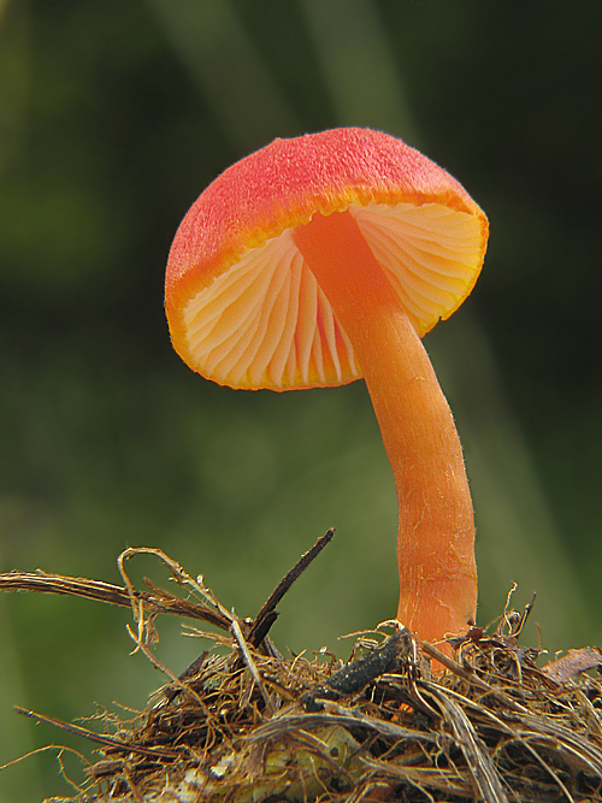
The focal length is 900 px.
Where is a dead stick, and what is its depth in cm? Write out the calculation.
Location: (282, 590)
Endpoints: (248, 642), (331, 527)
Span in pixels = √((331 − 248)² + (642 − 527)²) = 142 px
Physical span ≈ 1.1 cm
Depth = focal length × physical span / span in pixels = 900 × 1.1 / 142 = 7.0 cm
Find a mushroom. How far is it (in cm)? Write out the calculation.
Location: (346, 317)
Endpoints: (273, 143), (472, 620)
Span in pixels = √((472 − 273)² + (620 − 143)²) = 517 px
Physical span ≈ 4.4 cm
Depth = focal length × physical span / span in pixels = 900 × 4.4 / 517 = 7.7 cm
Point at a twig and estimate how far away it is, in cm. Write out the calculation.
Location: (98, 736)
Endpoints: (15, 709), (175, 757)
Span in pixels = √((175 − 15)² + (757 − 709)²) = 167 px
Physical span ≈ 1.2 cm
Depth = focal length × physical span / span in pixels = 900 × 1.2 / 167 = 6.5 cm
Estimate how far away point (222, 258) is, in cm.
6.8
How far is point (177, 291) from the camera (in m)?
0.071
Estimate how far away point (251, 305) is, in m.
0.092
